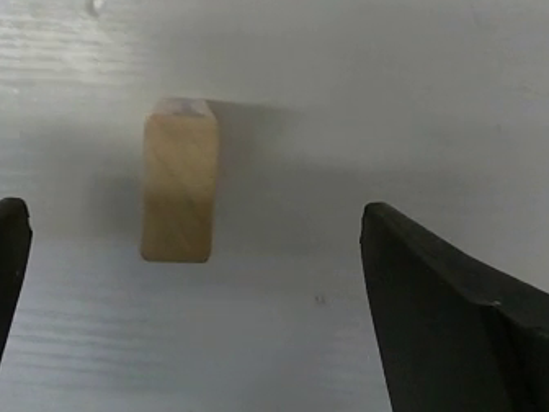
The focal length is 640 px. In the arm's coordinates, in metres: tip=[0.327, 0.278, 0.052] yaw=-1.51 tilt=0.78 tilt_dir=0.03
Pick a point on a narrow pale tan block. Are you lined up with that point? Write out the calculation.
Narrow pale tan block: at (182, 143)
Spot straight below the gripper: (191, 216)
Gap right in the picture ≈ -0.001 m
Gap up in the picture ≈ 0.019 m
Picture right, in the arm's axes = (cos(yaw), sin(yaw)) = (cos(-1.51), sin(-1.51)) = (0.061, -0.998)
Picture up, in the arm's axes = (-sin(yaw), cos(yaw)) = (0.998, 0.061)
Move = gap right × picture right + gap up × picture up = -0.001 × (0.061, -0.998) + 0.019 × (0.998, 0.061) = (0.019, 0.002) m
Goal = tip + move = (0.327, 0.278) + (0.019, 0.002) = (0.346, 0.280) m
Length of the move = √(0.019² + 0.002²) = 0.019 m
Lined up (within 0.02 m)? 0.019 < 0.02, so yes
